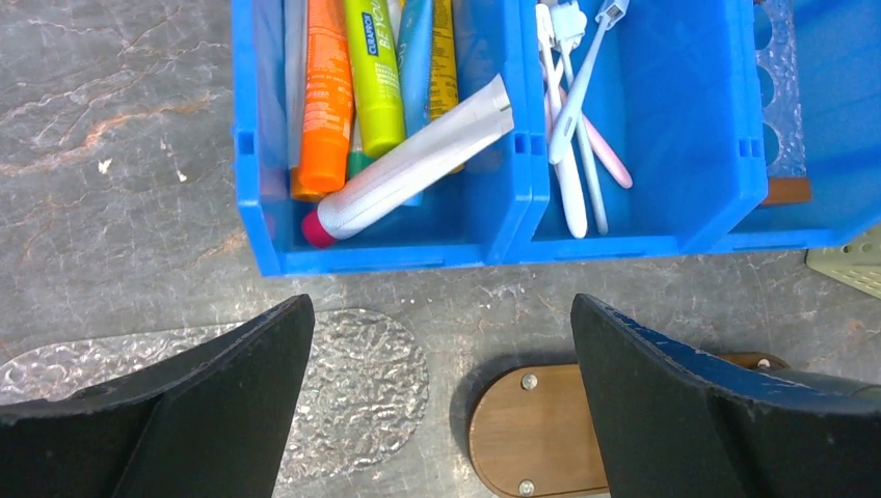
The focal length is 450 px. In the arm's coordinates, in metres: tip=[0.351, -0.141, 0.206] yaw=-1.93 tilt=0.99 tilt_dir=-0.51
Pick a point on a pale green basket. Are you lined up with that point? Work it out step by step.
Pale green basket: at (849, 261)
Where the gripper would land if it went straight down: (386, 298)
Offset right in the picture ≈ 0.399 m
Offset up in the picture ≈ 0.027 m
Picture right, in the arm's axes = (cos(yaw), sin(yaw)) = (cos(-1.93), sin(-1.93)) = (-0.352, -0.936)
Picture up, in the arm's axes = (-sin(yaw), cos(yaw)) = (0.936, -0.352)
Move = offset right · picture right + offset up · picture up = 0.399 · (-0.352, -0.936) + 0.027 · (0.936, -0.352) = (-0.115, -0.383) m
Goal = tip + move = (0.351, -0.141) + (-0.115, -0.383) = (0.236, -0.524) m
Length of the move = √((-0.115)² + (-0.383)²) = 0.400 m
Lined up (within 0.02 m)? 0.400 ≥ 0.02, so no
